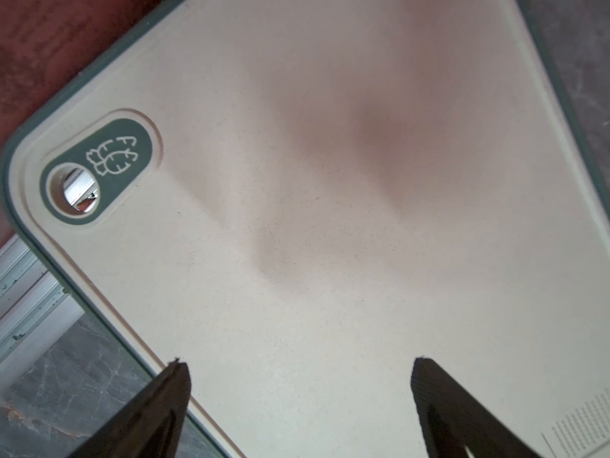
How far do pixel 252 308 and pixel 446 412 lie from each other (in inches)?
4.07

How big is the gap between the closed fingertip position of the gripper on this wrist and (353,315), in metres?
0.069

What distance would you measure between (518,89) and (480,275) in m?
0.105

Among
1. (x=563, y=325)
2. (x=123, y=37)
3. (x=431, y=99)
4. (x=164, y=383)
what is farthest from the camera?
(x=563, y=325)

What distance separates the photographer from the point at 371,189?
0.490 feet

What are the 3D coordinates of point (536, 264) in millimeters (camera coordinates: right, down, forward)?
(147, 21, 164)

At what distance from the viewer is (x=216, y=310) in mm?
148

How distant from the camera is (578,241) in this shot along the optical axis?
0.164 meters

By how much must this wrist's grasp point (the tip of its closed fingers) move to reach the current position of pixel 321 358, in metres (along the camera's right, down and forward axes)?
(0.011, 0.025, 0.062)

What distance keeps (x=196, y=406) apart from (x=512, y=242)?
0.216 metres

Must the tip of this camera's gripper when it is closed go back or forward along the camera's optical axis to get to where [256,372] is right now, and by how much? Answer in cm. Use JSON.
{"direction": "forward", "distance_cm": 5.9}

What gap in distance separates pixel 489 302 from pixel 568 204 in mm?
74

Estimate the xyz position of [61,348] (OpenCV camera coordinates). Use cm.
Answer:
(-14.5, 6.7, 15.1)

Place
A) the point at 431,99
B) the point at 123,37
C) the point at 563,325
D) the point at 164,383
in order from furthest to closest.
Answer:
1. the point at 563,325
2. the point at 431,99
3. the point at 123,37
4. the point at 164,383

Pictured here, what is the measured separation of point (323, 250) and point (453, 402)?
91mm

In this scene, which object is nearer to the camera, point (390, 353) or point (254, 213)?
point (254, 213)

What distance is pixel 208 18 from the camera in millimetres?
125

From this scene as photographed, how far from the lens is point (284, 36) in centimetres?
13.0

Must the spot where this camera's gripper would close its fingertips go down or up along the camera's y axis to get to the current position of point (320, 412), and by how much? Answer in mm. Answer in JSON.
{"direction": "down", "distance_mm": 59}

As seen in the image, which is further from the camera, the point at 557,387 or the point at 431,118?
the point at 557,387

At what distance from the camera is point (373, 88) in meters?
0.140

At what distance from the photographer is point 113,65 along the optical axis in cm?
12.4

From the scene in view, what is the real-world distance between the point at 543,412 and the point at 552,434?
0.022 metres

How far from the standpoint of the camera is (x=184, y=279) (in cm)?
14.4

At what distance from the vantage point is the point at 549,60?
14.7 cm

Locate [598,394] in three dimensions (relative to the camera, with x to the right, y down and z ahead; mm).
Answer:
(210, 110, 186)

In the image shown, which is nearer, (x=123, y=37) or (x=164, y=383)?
(x=164, y=383)
